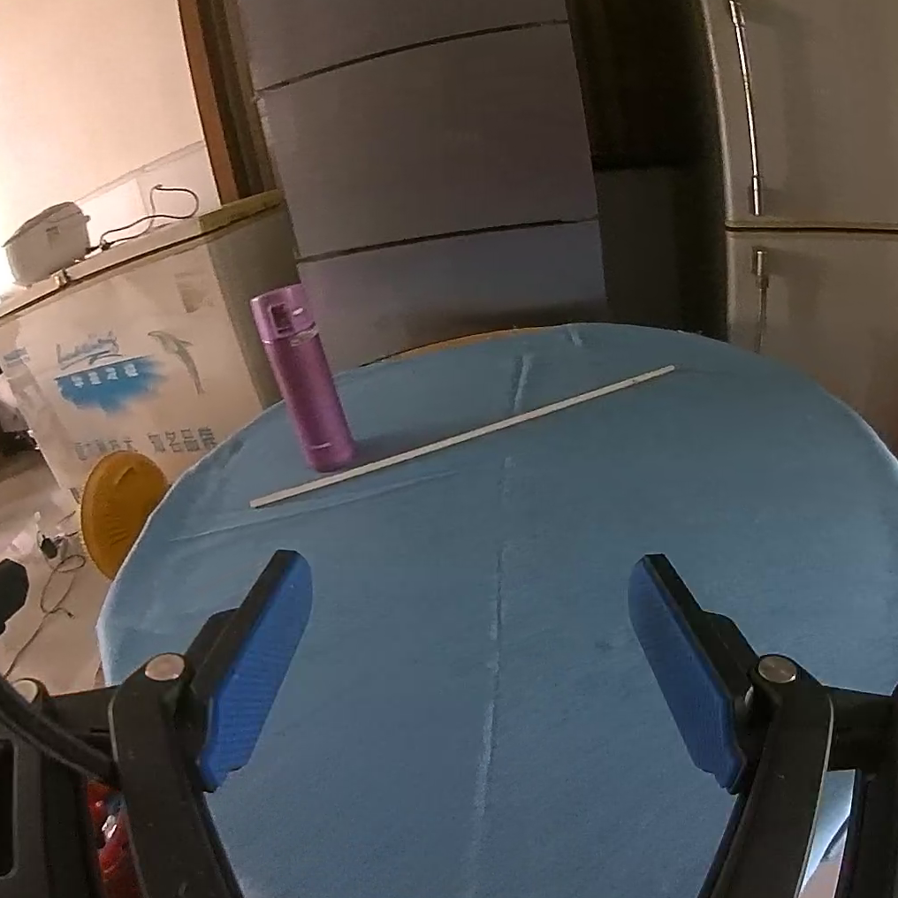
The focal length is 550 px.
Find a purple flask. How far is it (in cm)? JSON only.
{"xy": [281, 313], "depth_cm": 47.6}
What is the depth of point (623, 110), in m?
1.286
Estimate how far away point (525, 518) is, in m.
0.512
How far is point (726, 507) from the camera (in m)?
0.466
